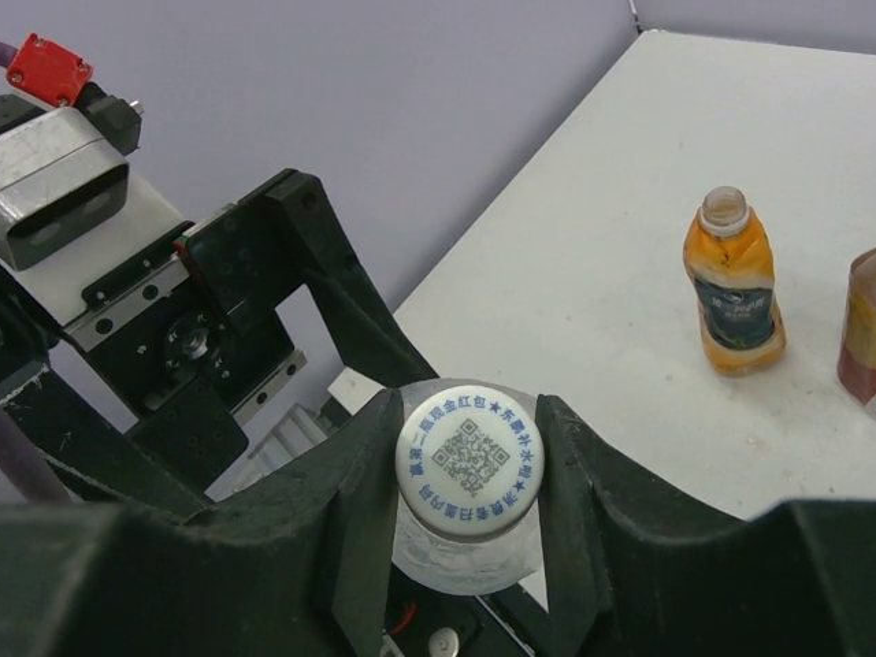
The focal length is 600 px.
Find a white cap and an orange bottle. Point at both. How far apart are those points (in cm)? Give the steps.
White cap: at (470, 448), depth ≈ 11.2 cm
Orange bottle: at (728, 256), depth ≈ 40.4 cm
Offset in the image plane ≈ 18.6 cm
Depth offset = 40.4 − 11.2 = 29.2 cm
Straight-line distance = √(offset in the image plane² + depth offset²) = √(18.6² + 29.2²) = 34.6 cm
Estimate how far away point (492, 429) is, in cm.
11.4
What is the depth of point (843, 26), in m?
0.68
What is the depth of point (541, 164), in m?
0.82
